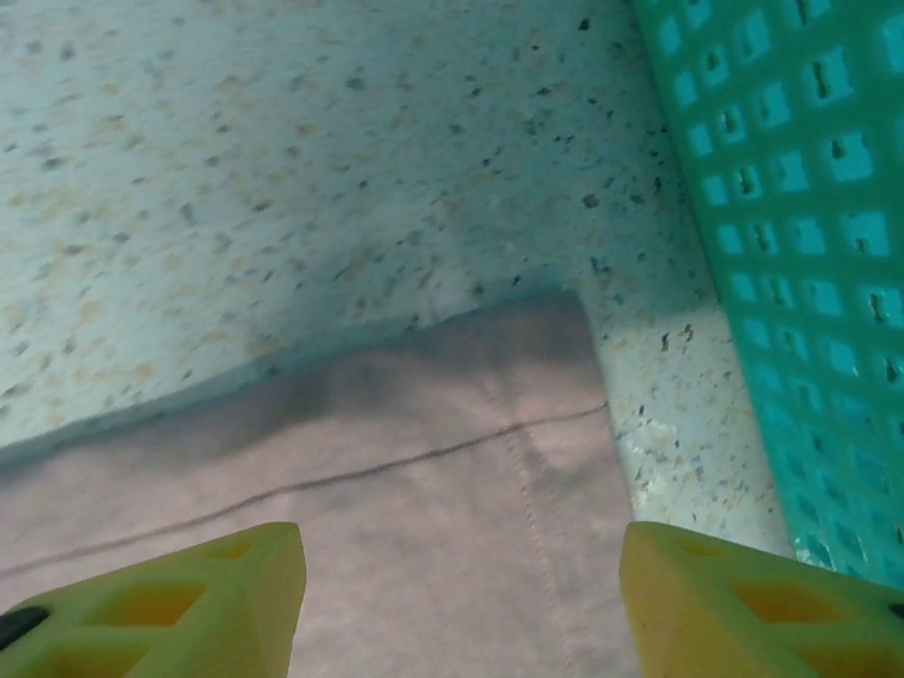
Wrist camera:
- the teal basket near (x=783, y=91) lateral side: right
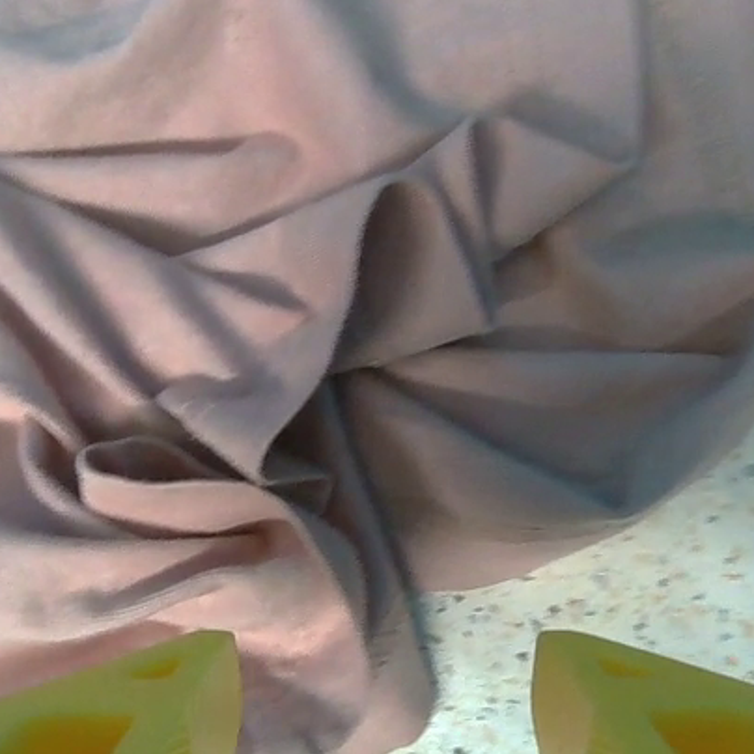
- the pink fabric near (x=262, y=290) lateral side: left
